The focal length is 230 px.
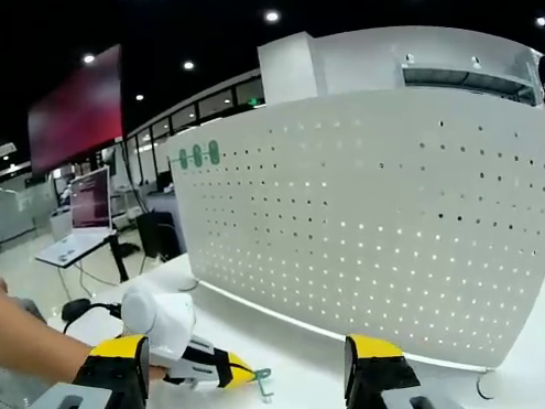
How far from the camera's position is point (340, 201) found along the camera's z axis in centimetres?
29.5

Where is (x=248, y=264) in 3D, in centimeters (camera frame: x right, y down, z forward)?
(-4.5, 11.2, 42.8)

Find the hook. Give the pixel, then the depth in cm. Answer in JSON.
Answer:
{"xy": [260, 376], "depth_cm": 25.9}

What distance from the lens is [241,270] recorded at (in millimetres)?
445

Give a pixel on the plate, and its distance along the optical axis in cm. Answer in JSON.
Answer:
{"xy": [374, 223], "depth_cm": 27.3}

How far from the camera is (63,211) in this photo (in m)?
2.906

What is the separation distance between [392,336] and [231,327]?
0.946 ft

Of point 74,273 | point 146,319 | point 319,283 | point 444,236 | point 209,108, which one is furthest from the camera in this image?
point 209,108

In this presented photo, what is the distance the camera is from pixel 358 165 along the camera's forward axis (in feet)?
0.887

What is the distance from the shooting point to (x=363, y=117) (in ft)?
0.821

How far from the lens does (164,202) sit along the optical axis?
2546 mm

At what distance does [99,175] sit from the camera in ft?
2.278

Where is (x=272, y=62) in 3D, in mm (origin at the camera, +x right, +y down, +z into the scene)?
(50, -1805, 2557)

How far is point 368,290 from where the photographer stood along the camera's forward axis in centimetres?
29.4

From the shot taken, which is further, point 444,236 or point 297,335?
point 297,335

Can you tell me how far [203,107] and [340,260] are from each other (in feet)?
16.049

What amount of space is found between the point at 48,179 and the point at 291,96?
17.747 feet

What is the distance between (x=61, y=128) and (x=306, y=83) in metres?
2.443

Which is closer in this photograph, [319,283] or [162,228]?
[319,283]
